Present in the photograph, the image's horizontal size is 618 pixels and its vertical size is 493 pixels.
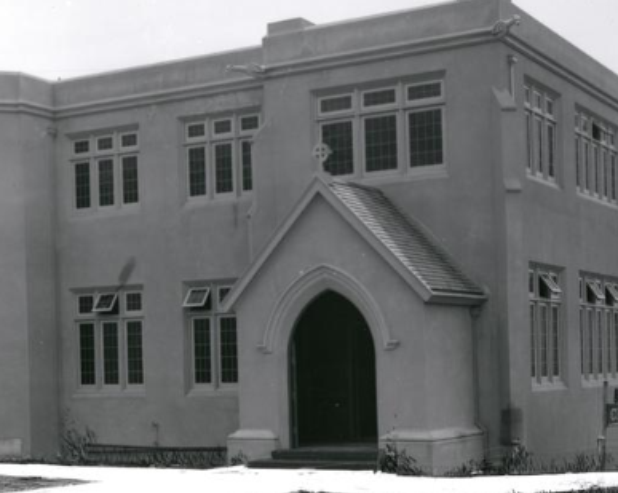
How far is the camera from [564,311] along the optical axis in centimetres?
1610

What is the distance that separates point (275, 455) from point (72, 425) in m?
2.88

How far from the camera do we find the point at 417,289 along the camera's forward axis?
1693 cm

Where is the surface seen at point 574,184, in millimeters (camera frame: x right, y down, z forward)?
(3518, -827, 16418)

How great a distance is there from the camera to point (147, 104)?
54.6 ft

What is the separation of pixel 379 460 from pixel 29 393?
15.9ft

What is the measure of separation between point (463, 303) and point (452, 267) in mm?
540

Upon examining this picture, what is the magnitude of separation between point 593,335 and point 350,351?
13.1 feet

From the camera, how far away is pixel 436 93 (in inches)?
682

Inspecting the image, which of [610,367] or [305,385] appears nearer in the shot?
[610,367]

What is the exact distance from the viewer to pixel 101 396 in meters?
17.1

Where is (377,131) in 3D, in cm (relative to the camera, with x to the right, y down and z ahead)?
(99, -166, 1782)

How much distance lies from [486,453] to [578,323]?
244 centimetres

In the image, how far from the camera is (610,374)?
15731 millimetres

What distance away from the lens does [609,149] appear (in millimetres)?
16006

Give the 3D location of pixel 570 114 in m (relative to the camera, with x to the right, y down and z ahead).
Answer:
(3.42, -1.73, 16.15)

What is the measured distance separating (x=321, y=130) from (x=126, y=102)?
295cm

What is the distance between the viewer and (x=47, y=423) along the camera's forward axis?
56.8ft

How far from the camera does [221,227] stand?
17744 mm
